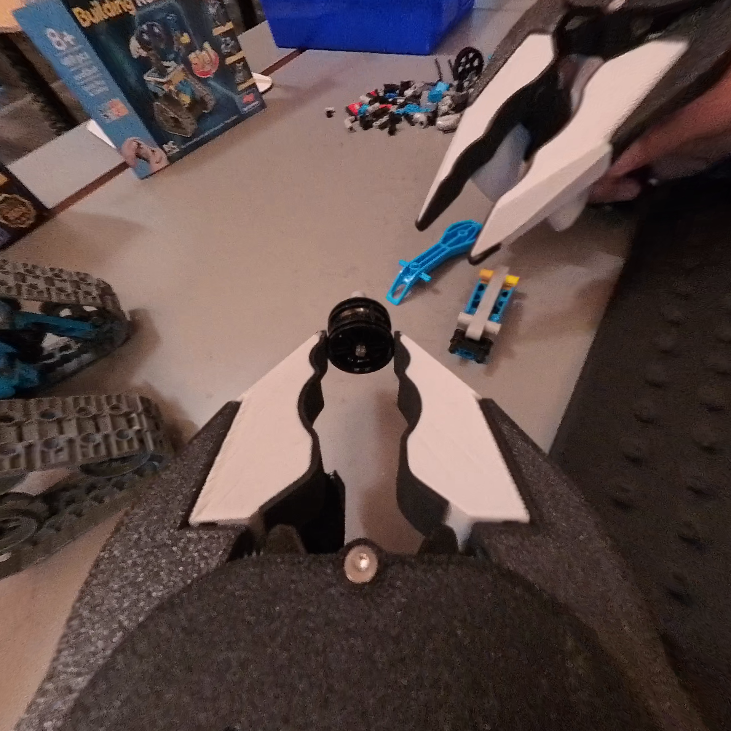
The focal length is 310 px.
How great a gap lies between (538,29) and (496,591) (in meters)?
0.234

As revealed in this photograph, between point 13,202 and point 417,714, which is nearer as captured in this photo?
point 417,714

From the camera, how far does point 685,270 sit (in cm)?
18.2

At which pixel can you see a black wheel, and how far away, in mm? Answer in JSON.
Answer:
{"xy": [359, 341], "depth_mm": 132}

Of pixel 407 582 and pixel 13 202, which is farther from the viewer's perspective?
pixel 13 202

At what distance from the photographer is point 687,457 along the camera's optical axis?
13.5 cm

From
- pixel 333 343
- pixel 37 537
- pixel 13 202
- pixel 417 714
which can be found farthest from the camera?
pixel 13 202

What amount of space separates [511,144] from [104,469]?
0.283 metres

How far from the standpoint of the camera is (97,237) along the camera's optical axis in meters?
0.300

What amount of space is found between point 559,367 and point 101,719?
21.2 cm

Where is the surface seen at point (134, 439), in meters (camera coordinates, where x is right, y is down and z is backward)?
(-0.112, 0.036, -0.150)

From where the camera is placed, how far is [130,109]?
30.8 cm

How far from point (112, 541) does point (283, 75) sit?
0.594 m

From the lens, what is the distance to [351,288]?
0.761 ft

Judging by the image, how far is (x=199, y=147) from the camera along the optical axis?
0.363m

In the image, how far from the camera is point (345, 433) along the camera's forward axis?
0.588 feet

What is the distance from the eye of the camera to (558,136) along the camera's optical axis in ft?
0.435

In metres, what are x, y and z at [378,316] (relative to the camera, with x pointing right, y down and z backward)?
(0.006, -0.022, -0.134)
